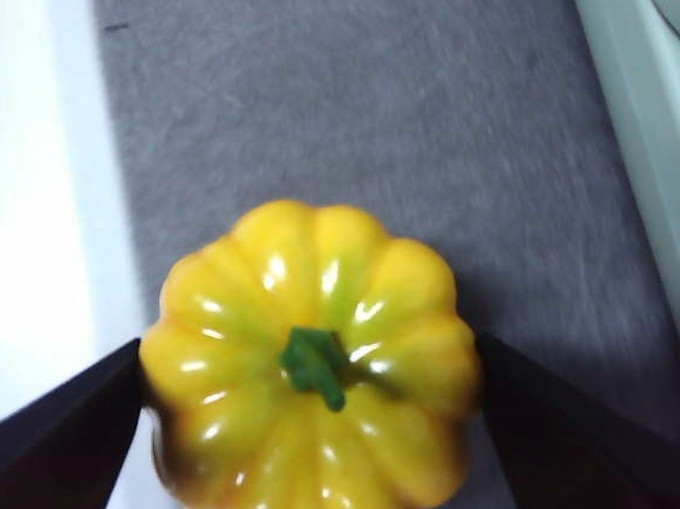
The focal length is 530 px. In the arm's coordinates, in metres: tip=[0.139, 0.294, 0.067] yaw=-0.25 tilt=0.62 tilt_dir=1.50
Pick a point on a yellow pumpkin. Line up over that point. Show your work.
Yellow pumpkin: at (311, 345)
Going straight down, the gripper lands at: (314, 354)
Gap right in the image ≈ 0.003 m
Gap up in the image ≈ 0.001 m
Image right, in the arm's axes = (cos(yaw), sin(yaw)) = (cos(-0.25), sin(-0.25)) = (0.969, -0.247)
Image up, in the arm's axes = (-sin(yaw), cos(yaw)) = (0.247, 0.969)
Move = gap right × image right + gap up × image up = 0.003 × (0.969, -0.247) + 0.001 × (0.247, 0.969) = (0.003, 0.000) m
New position = tip + move = (0.139, 0.294) + (0.003, 0.000) = (0.142, 0.294) m
Distance to move = √(0.003² + 0.000²) = 0.003 m
Lined up to begin with (within 0.02 m)? 0.003 < 0.02, so yes
